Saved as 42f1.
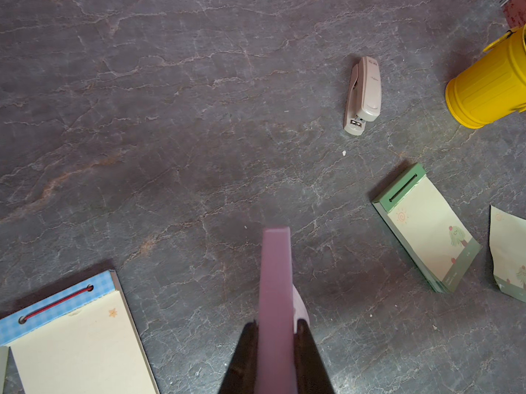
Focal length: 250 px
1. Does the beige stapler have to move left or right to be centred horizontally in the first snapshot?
Left.
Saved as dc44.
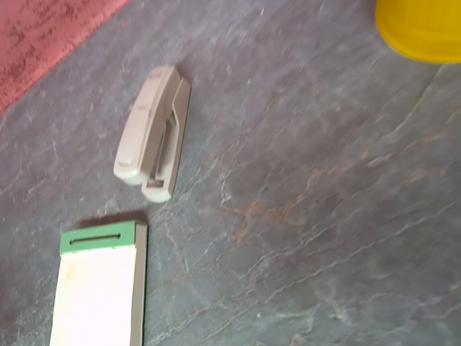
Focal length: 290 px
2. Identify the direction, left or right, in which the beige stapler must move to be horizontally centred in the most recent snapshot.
Right.
